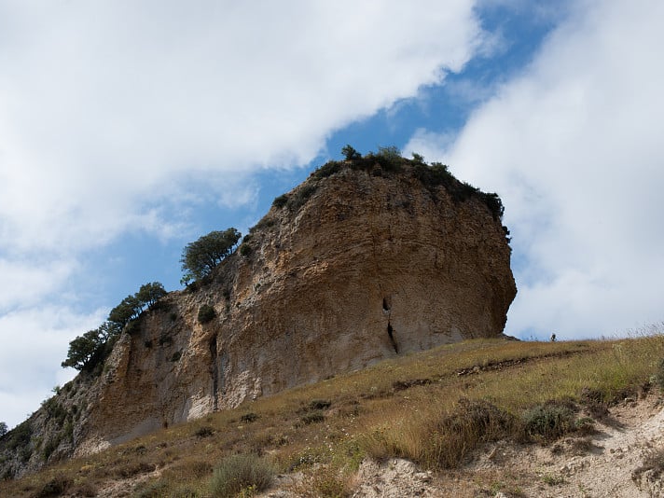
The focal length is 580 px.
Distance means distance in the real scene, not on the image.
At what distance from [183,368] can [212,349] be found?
8.63 feet

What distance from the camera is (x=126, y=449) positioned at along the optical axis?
23.0 meters

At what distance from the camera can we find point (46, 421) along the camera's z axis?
43127 mm

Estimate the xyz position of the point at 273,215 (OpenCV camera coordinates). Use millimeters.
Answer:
(-3499, -1982, 34939)

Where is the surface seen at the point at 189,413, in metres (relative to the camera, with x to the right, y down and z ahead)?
(-8.05, 9.32, 32.88)

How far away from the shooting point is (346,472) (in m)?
8.33

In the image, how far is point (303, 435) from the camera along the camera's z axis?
541 inches

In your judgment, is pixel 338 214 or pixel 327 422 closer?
pixel 327 422

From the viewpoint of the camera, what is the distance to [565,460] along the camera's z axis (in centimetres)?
746

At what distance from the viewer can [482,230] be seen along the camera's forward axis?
108 ft

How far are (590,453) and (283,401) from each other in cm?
1645

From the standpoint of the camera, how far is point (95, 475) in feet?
53.4

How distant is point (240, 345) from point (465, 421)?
78.8ft

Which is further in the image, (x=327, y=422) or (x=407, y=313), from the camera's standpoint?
(x=407, y=313)

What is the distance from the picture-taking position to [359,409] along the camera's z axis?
1630 centimetres

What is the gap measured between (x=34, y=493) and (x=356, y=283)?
17176 millimetres

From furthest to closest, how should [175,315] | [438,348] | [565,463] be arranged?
1. [175,315]
2. [438,348]
3. [565,463]

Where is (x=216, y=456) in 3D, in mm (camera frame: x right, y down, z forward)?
(-2730, 4919, 13778)

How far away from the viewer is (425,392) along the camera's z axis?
15.5 m

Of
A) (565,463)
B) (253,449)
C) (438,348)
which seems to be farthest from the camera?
(438,348)

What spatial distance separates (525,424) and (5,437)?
48.3 metres

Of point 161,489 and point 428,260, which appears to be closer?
point 161,489

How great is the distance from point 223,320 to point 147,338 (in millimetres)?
8559
